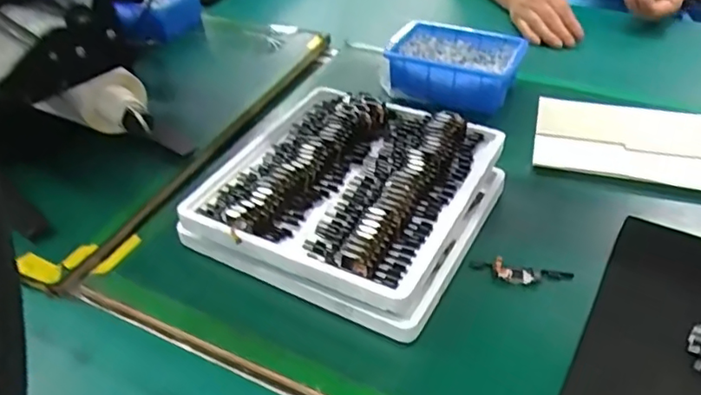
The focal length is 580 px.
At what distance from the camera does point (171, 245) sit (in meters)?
0.46

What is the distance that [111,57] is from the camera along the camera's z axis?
1.441 ft

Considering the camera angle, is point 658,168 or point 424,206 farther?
point 658,168

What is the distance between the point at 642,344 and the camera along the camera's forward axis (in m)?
0.38

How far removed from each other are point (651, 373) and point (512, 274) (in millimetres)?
114

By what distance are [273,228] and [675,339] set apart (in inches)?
11.13

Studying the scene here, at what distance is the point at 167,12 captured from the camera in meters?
0.65

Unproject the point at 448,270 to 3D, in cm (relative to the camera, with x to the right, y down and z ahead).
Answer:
(7.3, 5.4, 43.0)

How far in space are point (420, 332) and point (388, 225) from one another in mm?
80

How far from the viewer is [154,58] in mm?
615

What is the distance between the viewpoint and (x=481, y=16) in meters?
0.86

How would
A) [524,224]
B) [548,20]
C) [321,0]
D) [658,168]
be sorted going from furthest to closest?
[321,0] → [548,20] → [658,168] → [524,224]

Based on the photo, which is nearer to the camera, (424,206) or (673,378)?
(673,378)

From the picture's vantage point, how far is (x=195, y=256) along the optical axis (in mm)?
449

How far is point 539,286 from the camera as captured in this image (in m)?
0.44

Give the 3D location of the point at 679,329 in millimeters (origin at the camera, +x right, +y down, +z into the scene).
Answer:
(222, 89, 387)

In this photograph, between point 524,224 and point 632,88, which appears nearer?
point 524,224

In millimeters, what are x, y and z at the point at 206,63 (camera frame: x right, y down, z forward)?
(-185, -171, 736)

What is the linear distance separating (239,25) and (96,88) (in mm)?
401

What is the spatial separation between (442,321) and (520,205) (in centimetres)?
15.4

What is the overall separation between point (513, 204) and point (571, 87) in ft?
0.84

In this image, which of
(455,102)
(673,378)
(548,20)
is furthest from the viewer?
(548,20)

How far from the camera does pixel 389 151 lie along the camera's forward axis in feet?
1.63
